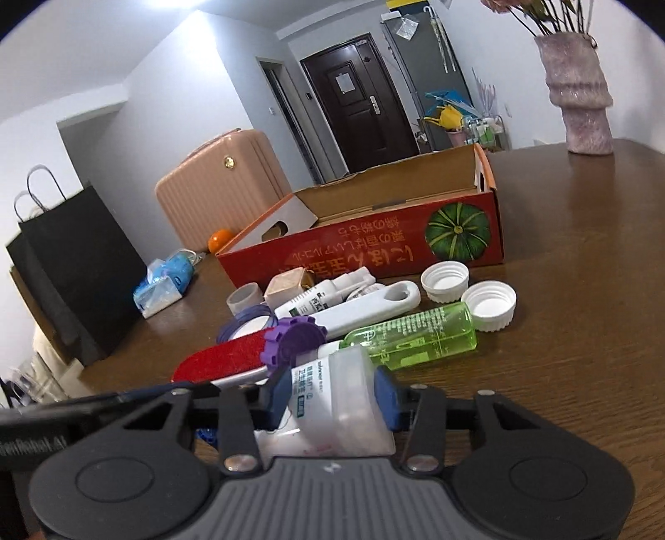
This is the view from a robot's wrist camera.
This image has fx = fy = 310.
When the spot at (495, 132) and the spot at (585, 384) are compared by camera distance, the farther is the spot at (495, 132).
A string stretched from the spot at (316, 191) to the spot at (495, 132) would measure one hundred seventy-one centimetres.
When the spot at (316, 191) and the spot at (506, 390) are compared by camera distance, the farther is the spot at (316, 191).
In this photo, of the spot at (552, 308) and the spot at (508, 278), the one closer to the camera is the spot at (552, 308).
The camera sees the spot at (236, 119) at a depth of two hundred forty-one centimetres.
The spot at (236, 119) and the spot at (585, 384) are three hundred five centimetres apart.
Straight-line distance, the spot at (508, 278) to the spot at (506, 390): eleven centimetres.
